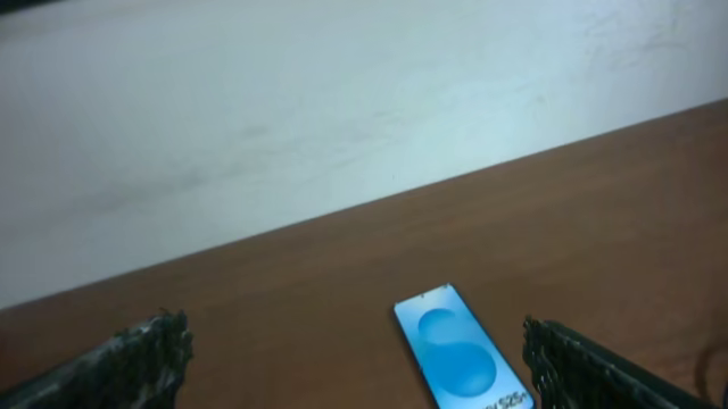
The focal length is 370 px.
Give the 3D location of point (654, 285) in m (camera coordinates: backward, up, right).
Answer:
(-0.378, -0.083, 0.300)

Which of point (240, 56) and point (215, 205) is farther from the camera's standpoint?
point (215, 205)

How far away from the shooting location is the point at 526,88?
593mm

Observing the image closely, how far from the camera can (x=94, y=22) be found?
45.6 centimetres

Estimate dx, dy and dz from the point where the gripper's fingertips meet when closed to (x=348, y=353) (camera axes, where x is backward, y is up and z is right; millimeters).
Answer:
(-296, -124, -16)

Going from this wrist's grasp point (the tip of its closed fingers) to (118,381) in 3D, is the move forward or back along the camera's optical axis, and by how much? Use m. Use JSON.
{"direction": "back", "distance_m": 0.026}

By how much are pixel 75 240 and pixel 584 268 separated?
732 mm

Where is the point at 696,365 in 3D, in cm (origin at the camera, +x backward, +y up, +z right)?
(-30.5, -13.3, 27.7)

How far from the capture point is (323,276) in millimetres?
506

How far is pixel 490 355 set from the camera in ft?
1.13

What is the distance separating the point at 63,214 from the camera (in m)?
0.56

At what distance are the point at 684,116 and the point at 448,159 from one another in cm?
43.6

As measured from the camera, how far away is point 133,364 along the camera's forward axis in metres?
0.07

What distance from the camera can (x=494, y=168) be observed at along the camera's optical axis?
0.64m

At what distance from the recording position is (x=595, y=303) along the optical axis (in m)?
0.38

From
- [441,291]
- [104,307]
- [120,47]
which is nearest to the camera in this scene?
[441,291]

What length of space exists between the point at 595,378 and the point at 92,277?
29.68 inches

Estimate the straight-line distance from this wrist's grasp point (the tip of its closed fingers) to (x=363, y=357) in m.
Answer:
0.31

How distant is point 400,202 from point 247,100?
0.28m

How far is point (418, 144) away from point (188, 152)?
1.171 feet

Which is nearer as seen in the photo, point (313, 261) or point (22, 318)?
point (313, 261)

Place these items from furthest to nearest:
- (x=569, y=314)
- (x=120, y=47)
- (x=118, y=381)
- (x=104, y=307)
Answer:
(x=104, y=307)
(x=120, y=47)
(x=569, y=314)
(x=118, y=381)

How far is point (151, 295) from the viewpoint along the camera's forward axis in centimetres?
55.0

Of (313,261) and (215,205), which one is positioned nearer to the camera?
(313,261)

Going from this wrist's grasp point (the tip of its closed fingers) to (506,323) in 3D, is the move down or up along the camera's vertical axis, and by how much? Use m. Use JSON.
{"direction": "down", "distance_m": 0.088}

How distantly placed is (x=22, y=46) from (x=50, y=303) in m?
0.39

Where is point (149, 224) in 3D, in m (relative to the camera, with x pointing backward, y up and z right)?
(-0.594, -0.031, -0.348)
